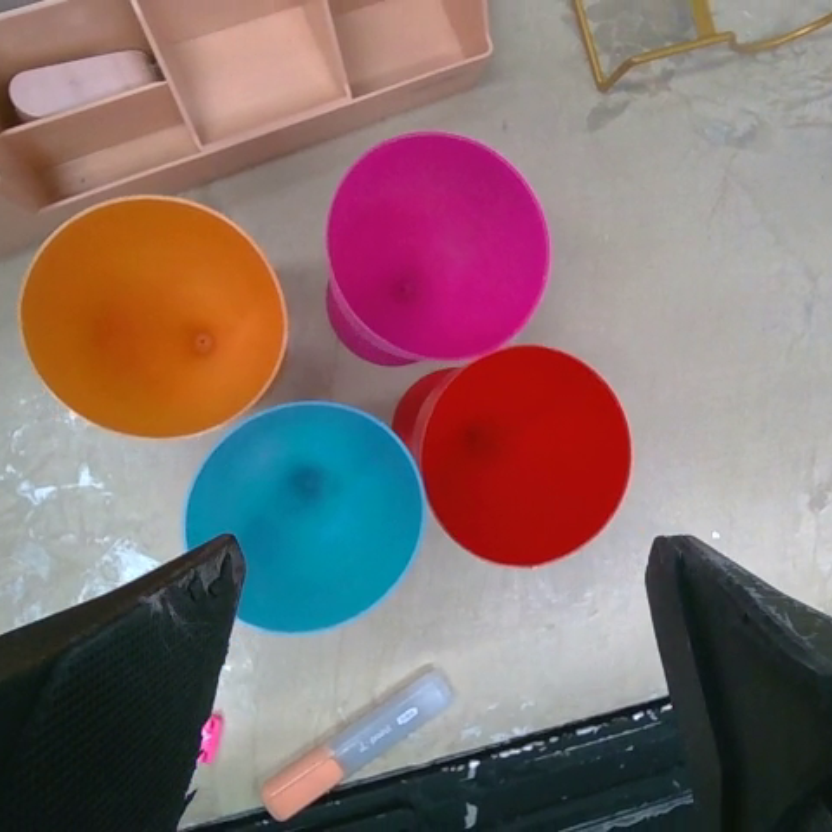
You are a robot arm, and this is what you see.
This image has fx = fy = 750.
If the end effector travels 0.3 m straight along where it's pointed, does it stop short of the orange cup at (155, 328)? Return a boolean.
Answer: false
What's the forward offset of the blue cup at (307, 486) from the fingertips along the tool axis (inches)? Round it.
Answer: about 6 in
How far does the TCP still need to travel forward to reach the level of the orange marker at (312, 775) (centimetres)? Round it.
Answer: about 5 cm
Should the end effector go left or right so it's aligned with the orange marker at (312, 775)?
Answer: left
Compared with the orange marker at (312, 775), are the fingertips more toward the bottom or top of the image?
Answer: top
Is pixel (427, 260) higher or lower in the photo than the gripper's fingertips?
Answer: higher
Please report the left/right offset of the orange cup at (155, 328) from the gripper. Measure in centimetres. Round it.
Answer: left: 15 cm
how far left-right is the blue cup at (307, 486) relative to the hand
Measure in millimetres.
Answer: left: 86 mm
